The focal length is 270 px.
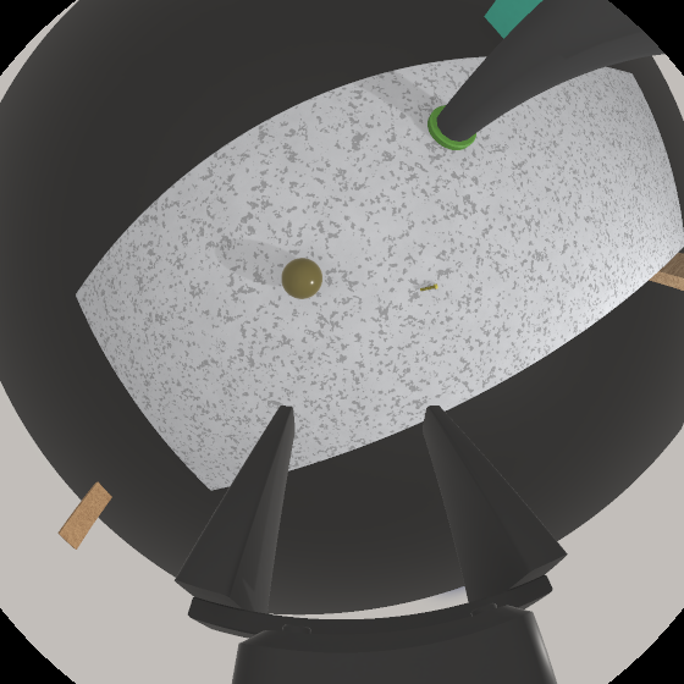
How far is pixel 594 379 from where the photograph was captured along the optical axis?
4.207 feet

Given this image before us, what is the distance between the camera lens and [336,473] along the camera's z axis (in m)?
1.48

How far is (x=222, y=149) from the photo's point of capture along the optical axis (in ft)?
1.21

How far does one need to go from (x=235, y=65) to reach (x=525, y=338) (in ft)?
5.31

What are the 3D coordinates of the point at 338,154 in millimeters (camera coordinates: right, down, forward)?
(-5, -315, 378)

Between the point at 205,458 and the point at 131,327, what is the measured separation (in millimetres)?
381

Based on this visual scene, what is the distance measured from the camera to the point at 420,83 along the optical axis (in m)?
0.32

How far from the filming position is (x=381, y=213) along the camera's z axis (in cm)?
41.3

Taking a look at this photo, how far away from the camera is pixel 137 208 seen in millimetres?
962

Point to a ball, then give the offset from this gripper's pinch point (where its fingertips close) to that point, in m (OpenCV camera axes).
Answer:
(302, 277), offset (-0.067, -0.131, 0.266)

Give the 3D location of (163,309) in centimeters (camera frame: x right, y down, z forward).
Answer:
(-37.0, -6.7, 47.0)

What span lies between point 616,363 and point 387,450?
1.83 m

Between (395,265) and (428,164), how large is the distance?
196 millimetres

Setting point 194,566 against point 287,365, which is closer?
point 194,566

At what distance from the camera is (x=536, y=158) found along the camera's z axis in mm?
354

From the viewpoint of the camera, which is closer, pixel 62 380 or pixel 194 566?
pixel 194 566

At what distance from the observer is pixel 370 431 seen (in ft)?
1.84

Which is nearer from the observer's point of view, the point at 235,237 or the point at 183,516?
the point at 235,237
